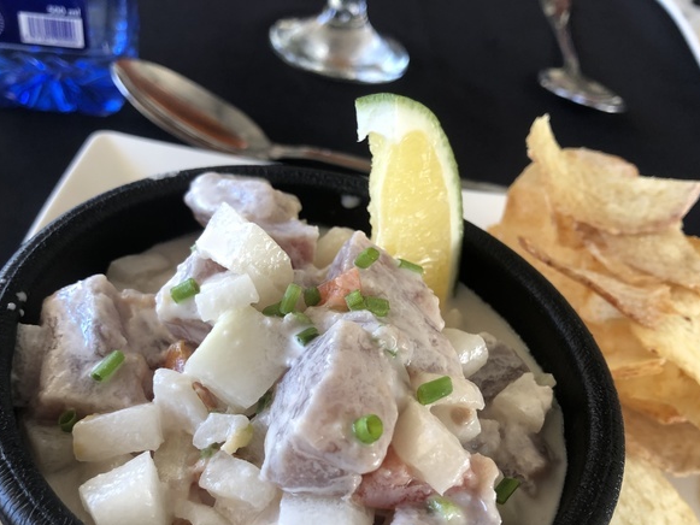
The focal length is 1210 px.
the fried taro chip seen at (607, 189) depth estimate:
41 cm
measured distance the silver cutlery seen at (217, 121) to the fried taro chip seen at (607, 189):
15 cm
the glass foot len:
6 cm
